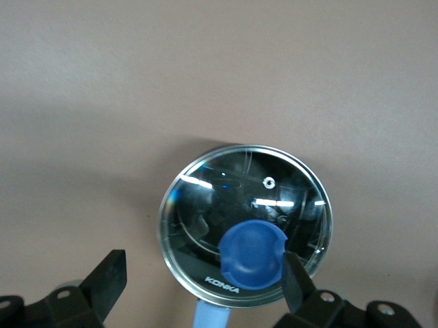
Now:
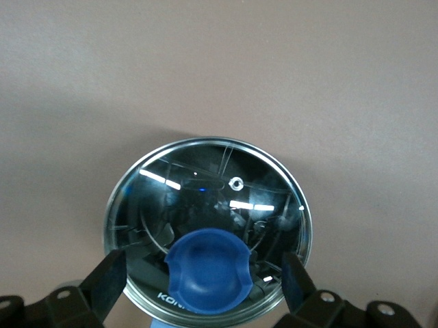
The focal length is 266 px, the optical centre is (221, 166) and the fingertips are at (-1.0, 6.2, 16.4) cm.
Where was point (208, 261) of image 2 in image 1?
[252, 246]
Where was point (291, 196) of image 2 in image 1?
[311, 192]
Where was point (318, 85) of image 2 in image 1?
[328, 92]
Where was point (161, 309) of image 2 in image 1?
[206, 292]
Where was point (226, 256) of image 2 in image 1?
[266, 242]
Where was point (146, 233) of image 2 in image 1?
[181, 226]
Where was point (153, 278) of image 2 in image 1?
[194, 265]
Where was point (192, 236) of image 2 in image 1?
[239, 226]
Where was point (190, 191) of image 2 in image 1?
[227, 191]
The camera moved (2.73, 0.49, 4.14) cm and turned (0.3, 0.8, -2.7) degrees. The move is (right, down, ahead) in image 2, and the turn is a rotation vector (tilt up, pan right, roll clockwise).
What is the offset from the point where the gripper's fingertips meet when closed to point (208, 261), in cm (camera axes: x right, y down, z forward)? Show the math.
Match in image 1: (252, 246)
Lens distortion: small
With the camera's turn undone = (252, 246) rotated by (-0.3, -0.8, 2.7) degrees = (244, 249)
Disparity in x = 244 − 208 = 36 px
Pixels from centre = 244 − 221 = 23 px
Depth = (focal length × move right − pixels from centre × move ahead) ÷ disparity = (266 × 2.73 − 23 × 4.14) ÷ 36 = (726.18 − 95.22) ÷ 36 = 630.96 ÷ 36 = 17.5 cm
Right of the camera = (x − centre x) × depth ÷ focal length = (208 − 221) × 17.5 ÷ 266 = -0.9 cm
Down from the camera = (y − centre y) × depth ÷ focal length = (261 − 166) × 17.5 ÷ 266 = 6.2 cm
Offset = (right, down, depth) − fingertips = (-0.9, 6.2, 17.5) − (-1.0, 6.2, 16.4) = (0.1, 0.0, 1.1) cm
If I closed now, would that point be between the fingertips? maybe
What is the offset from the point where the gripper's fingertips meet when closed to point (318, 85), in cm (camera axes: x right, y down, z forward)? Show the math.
Match in image 1: (328, 92)
Lens distortion: small
With the camera's turn undone = (328, 92) rotated by (-0.3, -0.8, 2.7) degrees = (327, 99)
Disparity in y = 99 − 85 = 14 px
Pixels from centre = 99 − 166 = -67 px
Depth = (focal length × move down − pixels from centre × move ahead) ÷ disparity = (266 × 0.49 − (-67) × 4.14) ÷ 14 = (130.34 − (-277.38)) ÷ 14 = 407.72 ÷ 14 = 29.1 cm
Right of the camera ≈ 10.7 cm
Down from the camera ≈ -9.0 cm
Offset = (right, down, depth) − fingertips = (10.7, -9.0, 29.1) − (-1.0, 6.2, 16.4) = (11.7, -15.2, 12.7) cm
If I closed now, would that point be between the fingertips? no
